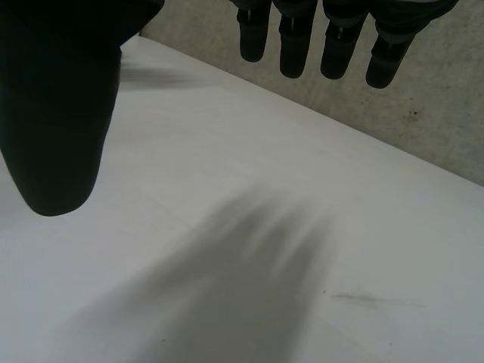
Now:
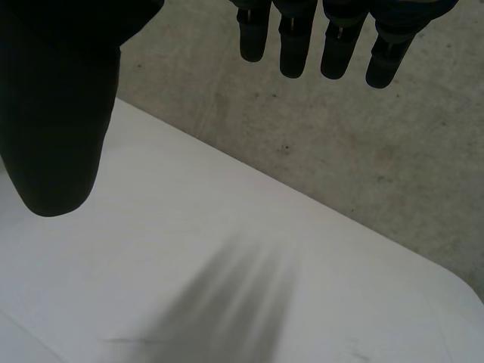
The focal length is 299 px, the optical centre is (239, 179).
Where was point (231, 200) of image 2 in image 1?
[370, 169]
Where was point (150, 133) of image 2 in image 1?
[268, 103]
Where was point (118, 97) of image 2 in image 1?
[224, 71]
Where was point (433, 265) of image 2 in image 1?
out of view
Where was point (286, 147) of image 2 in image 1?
[415, 112]
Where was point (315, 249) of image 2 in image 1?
[475, 222]
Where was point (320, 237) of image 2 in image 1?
[473, 210]
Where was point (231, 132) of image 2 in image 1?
[347, 99]
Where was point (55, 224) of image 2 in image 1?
[236, 187]
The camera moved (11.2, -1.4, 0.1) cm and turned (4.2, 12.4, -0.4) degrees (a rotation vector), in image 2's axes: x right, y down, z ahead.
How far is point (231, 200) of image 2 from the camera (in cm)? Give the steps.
In image 1: (370, 169)
Lens distortion: small
Corrected for the turn = (370, 169) rotated by (-4.2, -12.4, 0.4) degrees = (299, 192)
Parallax in x = 299 − 231 = 68 px
Pixels from centre = 299 − 239 = 60 px
Depth = (focal length × move right − pixels from centre × move ahead) ÷ parallax = (299 × 11.2 − 60 × 0.1) ÷ 68 = (3348.8 − 6) ÷ 68 = 3342.8 ÷ 68 = 49.2 cm
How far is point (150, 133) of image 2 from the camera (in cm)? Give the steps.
In image 1: (268, 103)
Lens distortion: small
Corrected for the turn = (268, 103) rotated by (-4.2, -12.4, 0.4) degrees = (204, 126)
Parallax in x = 204 − 150 = 54 px
Pixels from centre = 204 − 239 = -35 px
Depth = (focal length × move right − pixels from centre × move ahead) ÷ parallax = (299 × 11.2 − (-35) × 0.1) ÷ 54 = (3348.8 − (-3.5)) ÷ 54 = 3352.3 ÷ 54 = 62.1 cm
